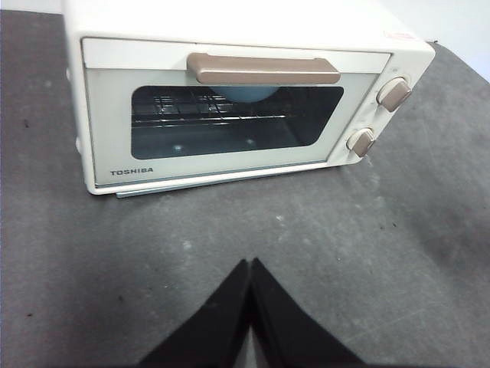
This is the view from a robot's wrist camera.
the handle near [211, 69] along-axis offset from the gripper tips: 0.168 meters.
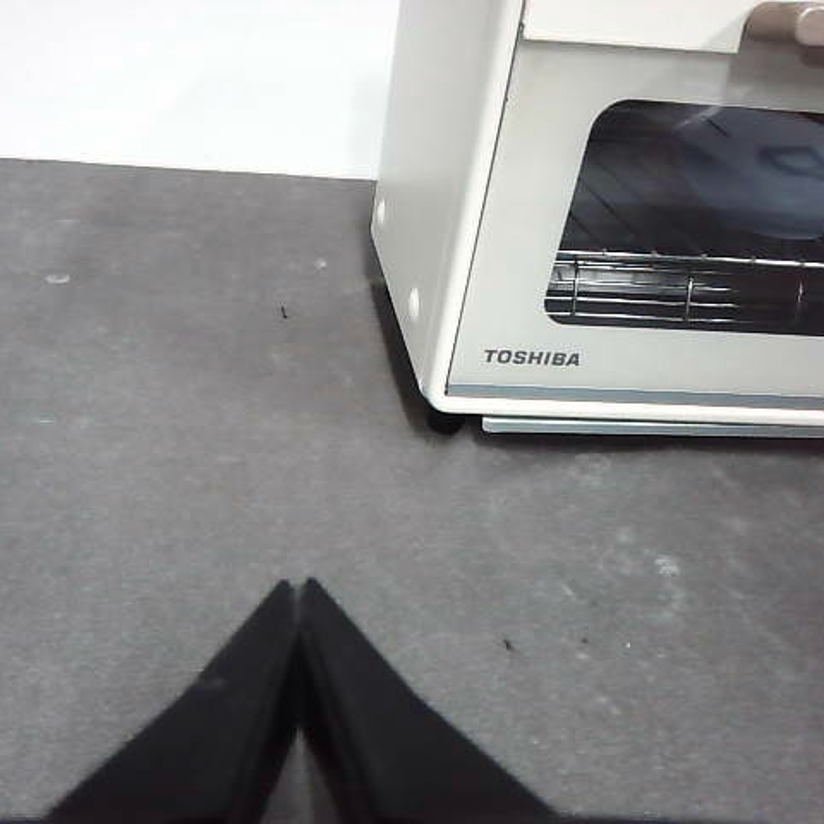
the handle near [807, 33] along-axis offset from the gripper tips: 0.154 meters.
